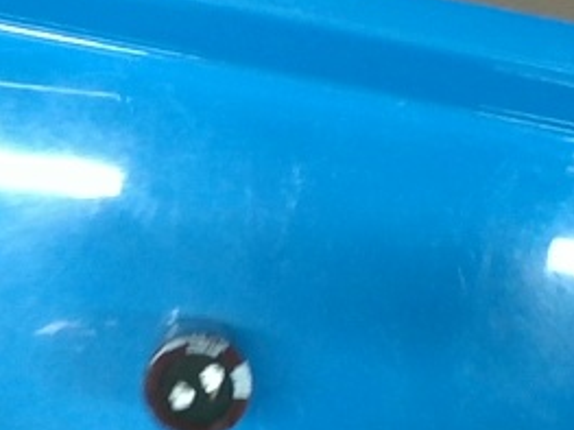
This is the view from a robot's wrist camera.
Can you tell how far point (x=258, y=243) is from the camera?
27.8 centimetres
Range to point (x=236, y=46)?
26.8 centimetres
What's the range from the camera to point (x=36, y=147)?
27.0 centimetres
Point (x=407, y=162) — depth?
28.4 centimetres
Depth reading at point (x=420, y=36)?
25.6 centimetres
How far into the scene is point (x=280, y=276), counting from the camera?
27.9 centimetres
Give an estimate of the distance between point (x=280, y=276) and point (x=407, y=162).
5.4 centimetres
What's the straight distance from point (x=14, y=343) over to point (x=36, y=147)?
6.4 centimetres
